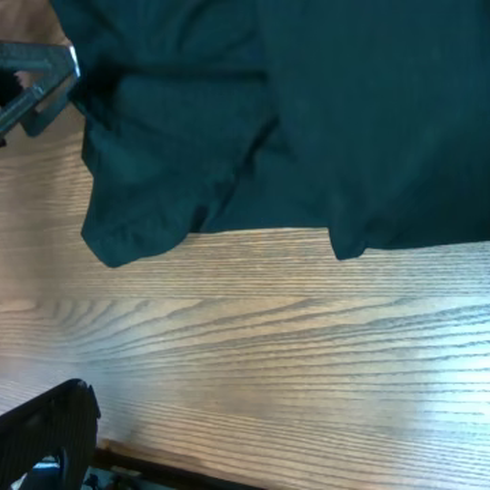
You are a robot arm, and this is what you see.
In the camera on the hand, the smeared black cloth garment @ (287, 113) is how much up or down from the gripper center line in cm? 3.2cm up relative to the gripper axis.
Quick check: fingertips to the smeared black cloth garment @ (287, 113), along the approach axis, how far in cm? Around 20.2cm forward.
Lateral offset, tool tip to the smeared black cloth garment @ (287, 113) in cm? I'd say 0.9cm left.
